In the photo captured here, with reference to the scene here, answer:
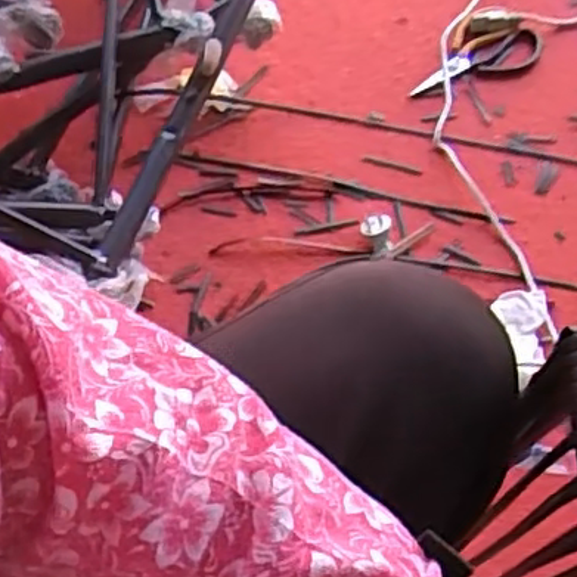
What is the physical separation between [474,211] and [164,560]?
33.26 inches

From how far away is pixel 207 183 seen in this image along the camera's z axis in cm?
102.8

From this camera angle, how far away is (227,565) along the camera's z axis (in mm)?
271

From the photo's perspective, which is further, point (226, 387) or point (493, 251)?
point (493, 251)

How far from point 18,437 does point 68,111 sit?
0.804m

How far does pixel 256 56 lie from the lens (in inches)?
44.41

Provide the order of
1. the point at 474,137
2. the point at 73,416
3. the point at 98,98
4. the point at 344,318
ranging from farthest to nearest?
the point at 474,137 > the point at 98,98 > the point at 344,318 > the point at 73,416

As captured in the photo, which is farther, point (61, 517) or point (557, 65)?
point (557, 65)

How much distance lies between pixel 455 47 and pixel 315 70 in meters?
0.183

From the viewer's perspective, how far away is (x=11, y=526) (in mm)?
272

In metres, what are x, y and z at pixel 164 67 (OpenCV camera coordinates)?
(-0.145, -0.255, 1.018)

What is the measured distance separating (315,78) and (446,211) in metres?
0.241

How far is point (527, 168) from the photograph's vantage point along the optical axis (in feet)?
3.562

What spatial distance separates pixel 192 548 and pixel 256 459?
3.8 cm

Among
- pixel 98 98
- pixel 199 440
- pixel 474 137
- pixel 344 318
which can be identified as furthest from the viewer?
pixel 474 137

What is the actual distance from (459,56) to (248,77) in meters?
0.270

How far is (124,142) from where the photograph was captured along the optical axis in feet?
3.390

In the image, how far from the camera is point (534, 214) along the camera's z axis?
1.052 metres

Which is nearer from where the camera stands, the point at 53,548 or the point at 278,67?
the point at 53,548

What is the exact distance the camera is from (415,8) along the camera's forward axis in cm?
120.3

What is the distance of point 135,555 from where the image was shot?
0.840ft

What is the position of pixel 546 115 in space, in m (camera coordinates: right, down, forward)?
(0.319, -0.211, 1.127)

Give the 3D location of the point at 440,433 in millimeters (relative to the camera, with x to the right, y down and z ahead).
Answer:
(76, 73, 431)
